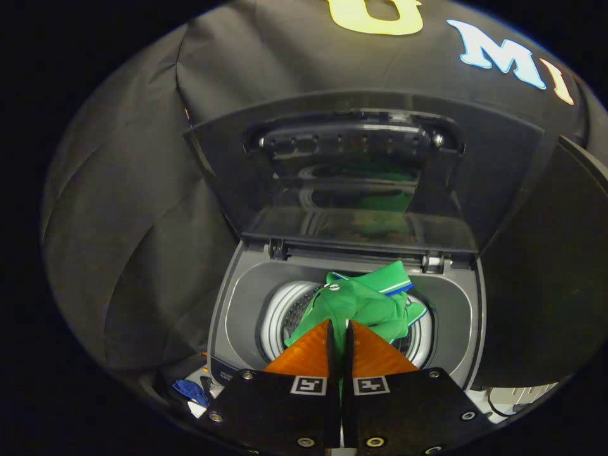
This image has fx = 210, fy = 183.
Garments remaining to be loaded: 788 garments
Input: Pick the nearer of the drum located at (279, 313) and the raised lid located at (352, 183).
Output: raised lid
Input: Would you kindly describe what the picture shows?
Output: A gripper with orange fingers holds a green cloth with blue and white trim above the drum of an open top-loading washing machine, with black fabric behind it.
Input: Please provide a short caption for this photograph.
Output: Gripper holding green fabric over an open washing machine
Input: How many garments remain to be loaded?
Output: 788 garments
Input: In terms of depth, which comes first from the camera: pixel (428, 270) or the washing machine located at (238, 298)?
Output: pixel (428, 270)
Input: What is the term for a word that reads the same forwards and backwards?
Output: A palindrome
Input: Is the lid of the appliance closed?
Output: No, it is open.
